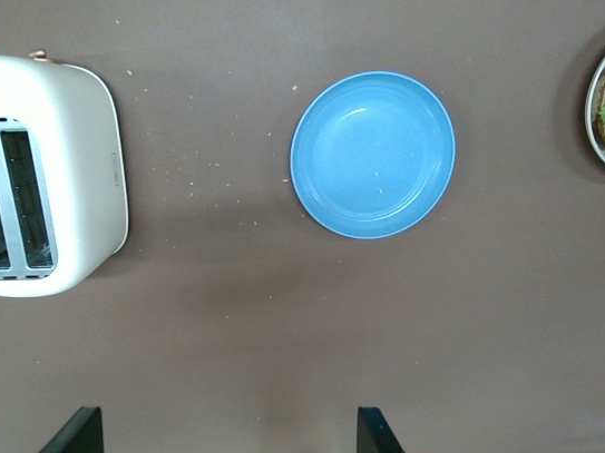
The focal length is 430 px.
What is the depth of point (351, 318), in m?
0.612
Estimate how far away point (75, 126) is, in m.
0.402
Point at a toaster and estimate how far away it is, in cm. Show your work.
Pixel: (21, 143)
Opposite edges: (8, 56), (40, 295)
Size in the image = √((40 - 8)² + (295 - 56)²) = 241 px
Real size ≈ 21.7 cm
Depth = focal length × real size / size in the image = 430 × 21.7 / 241 = 38.7 cm
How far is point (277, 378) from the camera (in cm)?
64.3
